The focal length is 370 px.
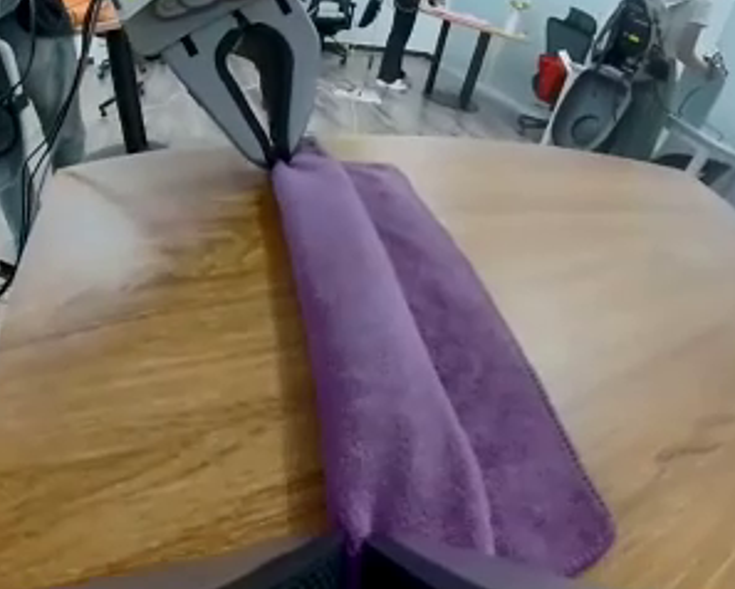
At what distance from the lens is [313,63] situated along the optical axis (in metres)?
0.240

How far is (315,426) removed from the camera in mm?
137

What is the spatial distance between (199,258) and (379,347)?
0.383ft

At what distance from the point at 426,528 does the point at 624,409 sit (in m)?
0.128

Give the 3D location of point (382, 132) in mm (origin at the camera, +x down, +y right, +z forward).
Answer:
(-1142, 104, 2558)

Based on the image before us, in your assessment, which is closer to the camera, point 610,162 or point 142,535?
point 142,535

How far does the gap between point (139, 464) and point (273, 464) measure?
51 millimetres

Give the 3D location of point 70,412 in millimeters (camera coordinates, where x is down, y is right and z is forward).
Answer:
(44, -122, 122)

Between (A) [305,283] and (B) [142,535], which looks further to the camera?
(A) [305,283]

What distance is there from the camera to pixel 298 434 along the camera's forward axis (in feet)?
0.438

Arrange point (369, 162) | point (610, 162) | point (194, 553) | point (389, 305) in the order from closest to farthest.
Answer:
point (194, 553)
point (389, 305)
point (369, 162)
point (610, 162)

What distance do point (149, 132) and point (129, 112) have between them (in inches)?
27.85

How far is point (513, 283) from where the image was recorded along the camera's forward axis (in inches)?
8.80

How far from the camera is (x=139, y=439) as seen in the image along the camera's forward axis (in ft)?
0.396

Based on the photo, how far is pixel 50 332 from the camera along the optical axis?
14.7 centimetres

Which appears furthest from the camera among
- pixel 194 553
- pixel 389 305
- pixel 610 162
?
pixel 610 162

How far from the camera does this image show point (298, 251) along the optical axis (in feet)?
0.651

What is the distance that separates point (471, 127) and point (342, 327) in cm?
327.7

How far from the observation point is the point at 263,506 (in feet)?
0.366

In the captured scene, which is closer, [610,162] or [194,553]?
[194,553]

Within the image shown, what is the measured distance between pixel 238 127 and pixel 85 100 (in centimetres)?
367.5

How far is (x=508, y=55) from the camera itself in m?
3.593

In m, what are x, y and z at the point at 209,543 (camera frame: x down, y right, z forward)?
(0.080, -0.053, 0.099)
